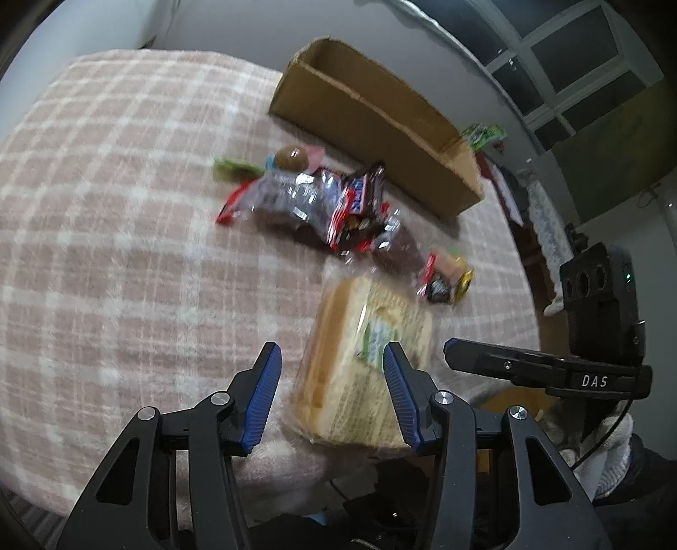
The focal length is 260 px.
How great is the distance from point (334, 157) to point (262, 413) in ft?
0.771

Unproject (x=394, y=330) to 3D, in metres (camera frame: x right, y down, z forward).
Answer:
(0.040, 0.032, 0.164)

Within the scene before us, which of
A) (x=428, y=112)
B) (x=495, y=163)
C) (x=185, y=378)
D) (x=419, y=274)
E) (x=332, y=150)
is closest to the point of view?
(x=185, y=378)

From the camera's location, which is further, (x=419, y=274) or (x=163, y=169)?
(x=419, y=274)

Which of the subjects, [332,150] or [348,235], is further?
[332,150]

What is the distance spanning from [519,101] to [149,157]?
233.7 centimetres

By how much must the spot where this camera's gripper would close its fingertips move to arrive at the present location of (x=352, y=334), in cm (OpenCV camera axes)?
(1.1, -0.5, 1.5)

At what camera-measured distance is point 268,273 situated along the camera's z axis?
16.5 centimetres

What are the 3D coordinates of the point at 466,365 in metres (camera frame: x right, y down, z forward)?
(0.080, 0.051, 0.136)

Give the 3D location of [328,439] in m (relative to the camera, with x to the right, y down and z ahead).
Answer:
(-0.003, 0.081, 0.116)

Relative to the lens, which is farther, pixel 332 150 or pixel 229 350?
pixel 332 150

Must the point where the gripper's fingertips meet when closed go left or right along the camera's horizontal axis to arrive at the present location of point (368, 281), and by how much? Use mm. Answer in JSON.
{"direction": "right", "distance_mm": 22}

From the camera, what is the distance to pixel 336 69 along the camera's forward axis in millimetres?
281

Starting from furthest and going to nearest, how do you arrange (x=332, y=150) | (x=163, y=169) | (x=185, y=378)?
(x=332, y=150) → (x=163, y=169) → (x=185, y=378)

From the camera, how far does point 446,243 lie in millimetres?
294

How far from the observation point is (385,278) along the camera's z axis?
8.53 inches

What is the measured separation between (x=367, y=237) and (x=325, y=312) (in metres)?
0.068

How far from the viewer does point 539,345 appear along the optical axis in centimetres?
37.7

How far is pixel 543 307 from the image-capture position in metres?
1.199

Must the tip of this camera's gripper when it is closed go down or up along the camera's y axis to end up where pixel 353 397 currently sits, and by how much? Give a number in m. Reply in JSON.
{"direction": "down", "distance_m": 0.028}

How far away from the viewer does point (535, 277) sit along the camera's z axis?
129.8 centimetres

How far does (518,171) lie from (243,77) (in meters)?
1.385

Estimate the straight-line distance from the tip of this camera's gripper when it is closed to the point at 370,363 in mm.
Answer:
29

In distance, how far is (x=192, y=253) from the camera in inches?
5.56

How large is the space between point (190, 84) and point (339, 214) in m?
0.216

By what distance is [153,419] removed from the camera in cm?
5.8

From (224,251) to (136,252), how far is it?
0.057 m
